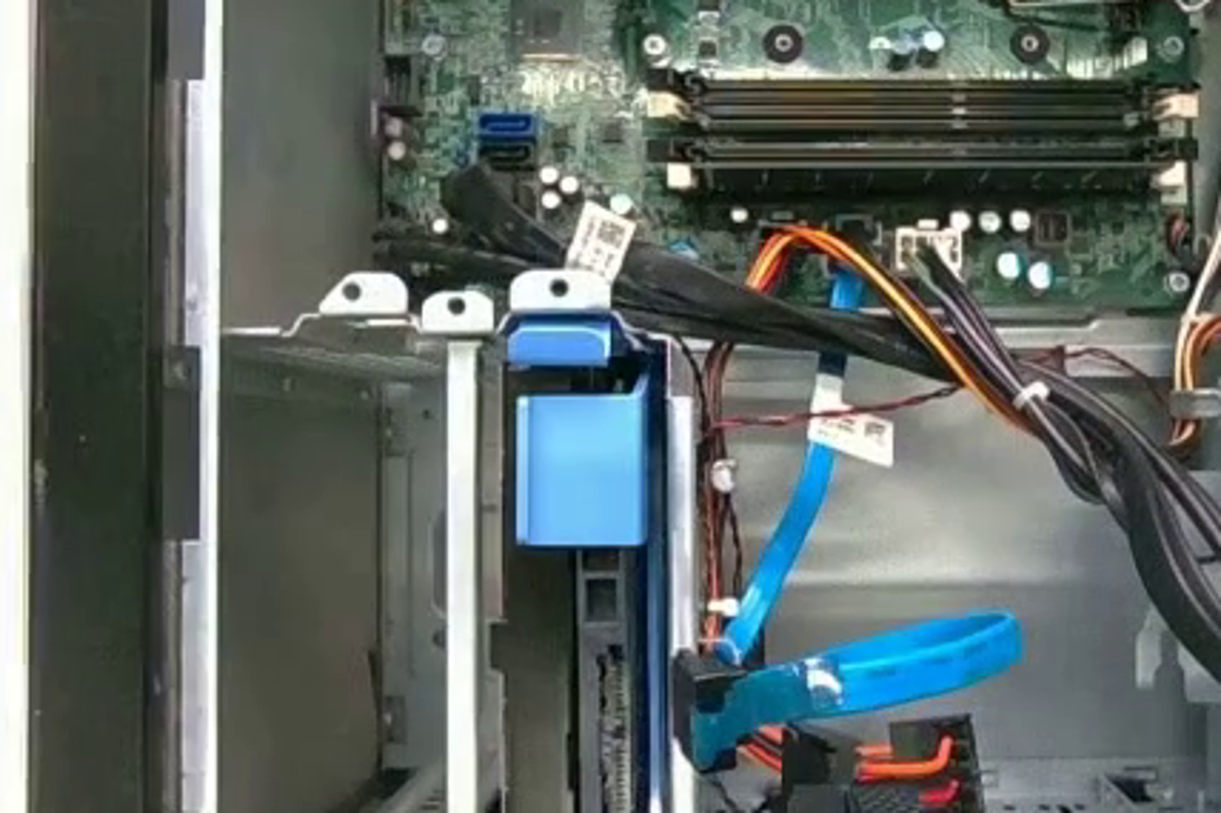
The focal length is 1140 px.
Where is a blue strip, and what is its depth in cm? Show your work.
Pixel: (942, 654)
Edge pixels: (691, 730), (1019, 630)
Size in pixels = sqrt((1019 - 691)**2 + (730 - 630)**2) = 343 px
Real size ~ 6.0 cm
Distance = focal length * real size / size in pixels = 1140 * 6.0 / 343 = 19.9 cm
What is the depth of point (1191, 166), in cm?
34.2
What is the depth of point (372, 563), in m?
0.338
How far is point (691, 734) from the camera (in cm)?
19.8
